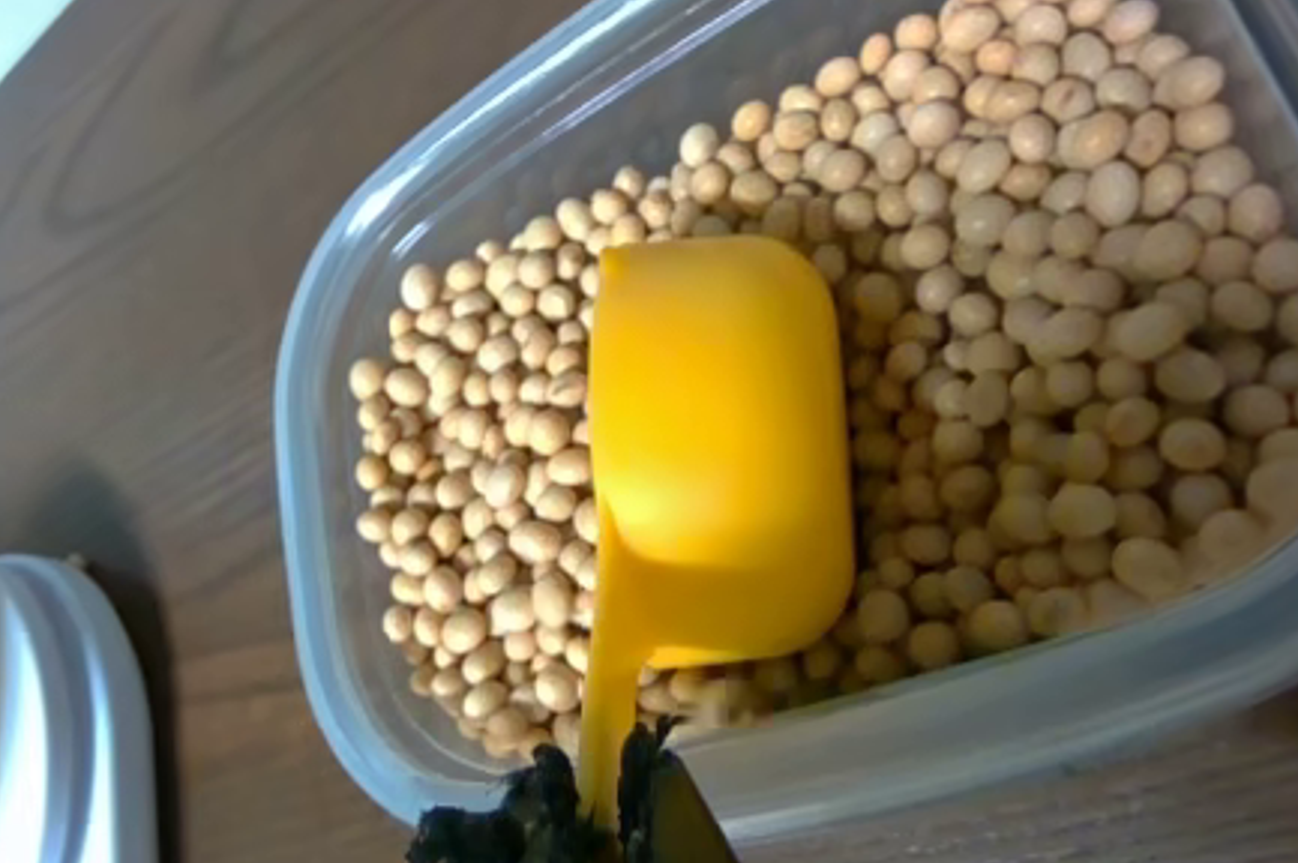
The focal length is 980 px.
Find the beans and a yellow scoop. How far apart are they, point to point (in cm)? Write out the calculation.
Beans: pixel (1062, 319), depth ≈ 12.2 cm
Yellow scoop: pixel (717, 438), depth ≈ 12.2 cm
Difference in the image plane ≈ 4.6 cm
Depth difference = 12.2 - 12.2 = 0.0 cm
Total distance = √(difference in the image plane² + depth difference²) = √(4.6² + 0.0²) = 4.6 cm
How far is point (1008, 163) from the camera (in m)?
0.133
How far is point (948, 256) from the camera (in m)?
0.137
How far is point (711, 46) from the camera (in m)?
0.150
